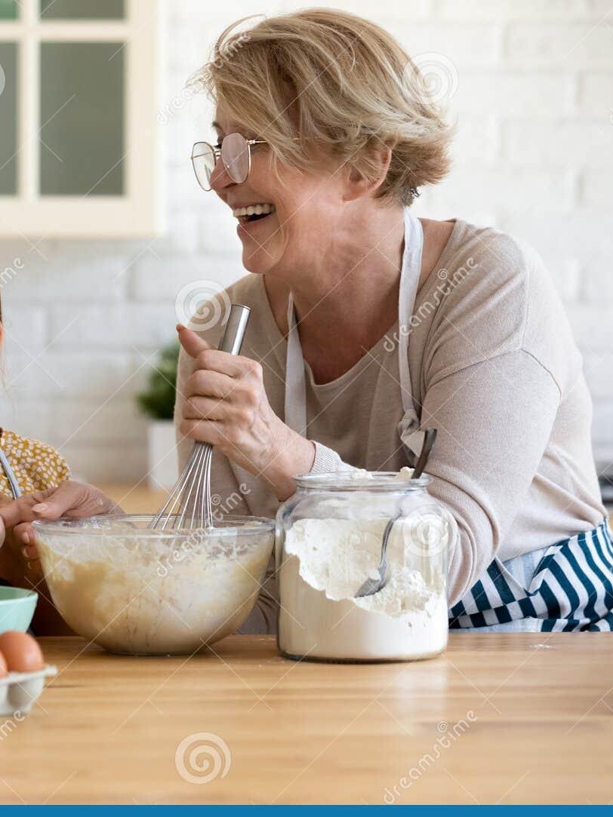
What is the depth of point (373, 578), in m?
2.80
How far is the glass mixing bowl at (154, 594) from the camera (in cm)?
285.0
